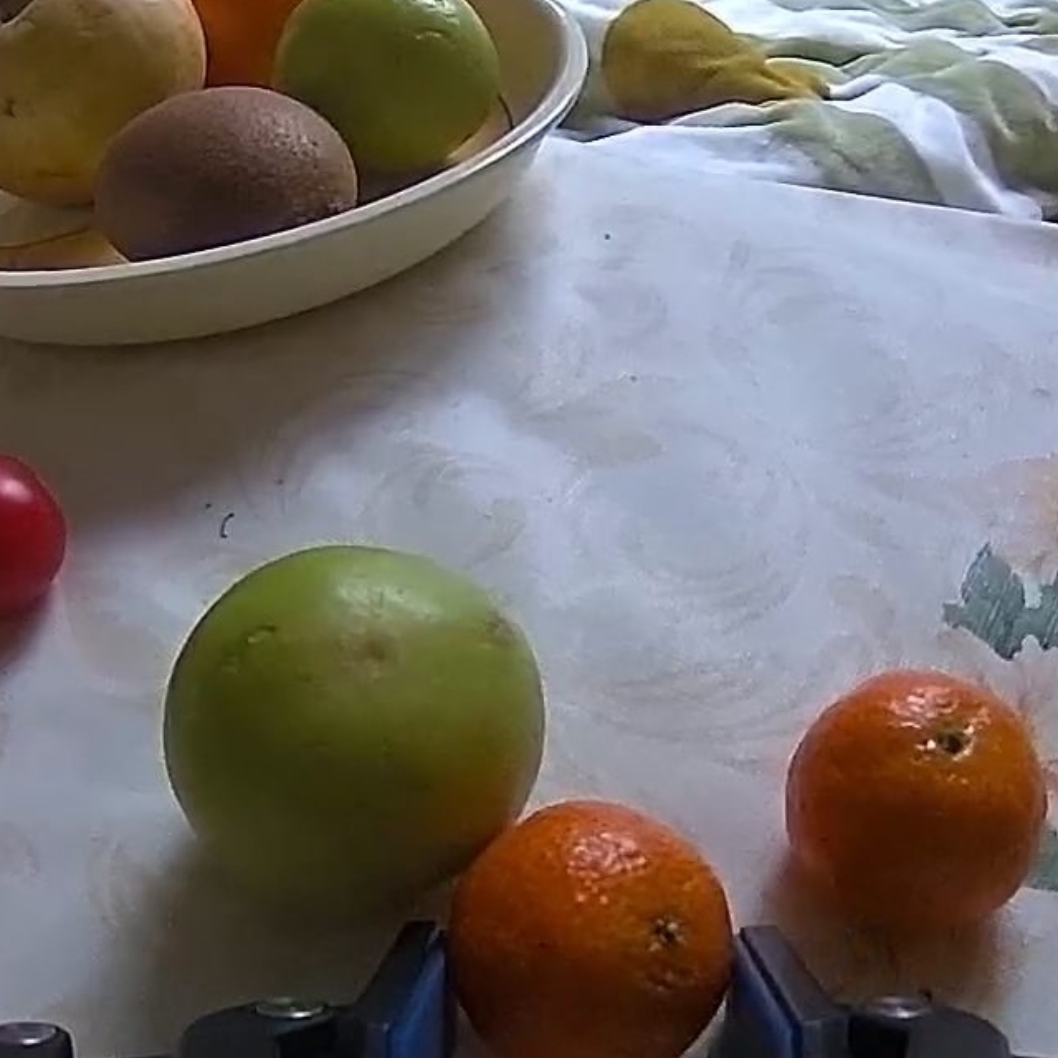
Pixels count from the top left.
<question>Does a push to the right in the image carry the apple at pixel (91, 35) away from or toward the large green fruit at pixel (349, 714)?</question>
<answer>toward</answer>
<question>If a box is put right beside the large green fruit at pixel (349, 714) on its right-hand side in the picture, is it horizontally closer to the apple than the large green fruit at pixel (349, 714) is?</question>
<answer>no</answer>
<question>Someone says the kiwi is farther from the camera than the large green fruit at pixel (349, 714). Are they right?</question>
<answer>yes</answer>
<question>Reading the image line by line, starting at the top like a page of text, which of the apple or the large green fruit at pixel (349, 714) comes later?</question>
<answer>the large green fruit</answer>
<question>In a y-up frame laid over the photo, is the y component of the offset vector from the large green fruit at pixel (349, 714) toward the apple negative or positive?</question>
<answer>positive</answer>
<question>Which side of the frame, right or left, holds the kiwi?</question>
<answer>left</answer>
